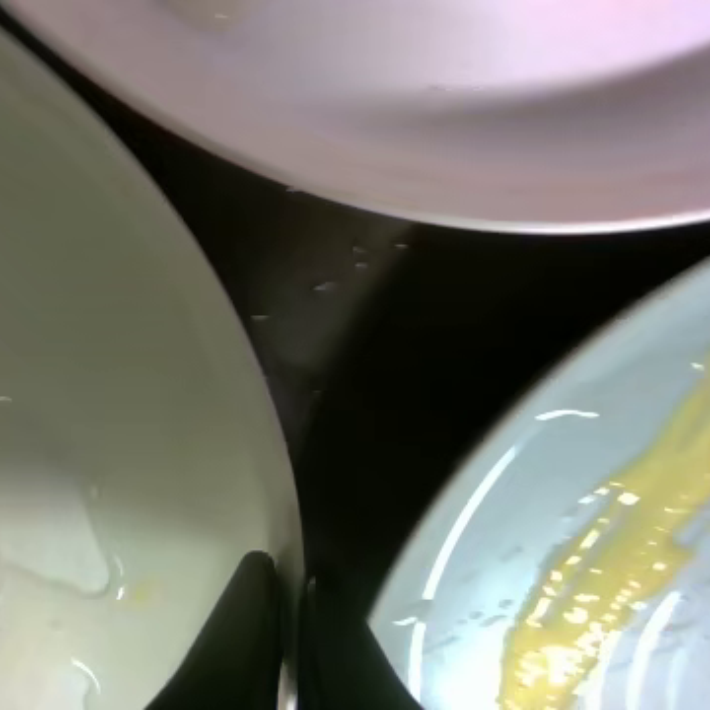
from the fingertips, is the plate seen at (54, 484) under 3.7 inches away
Yes.
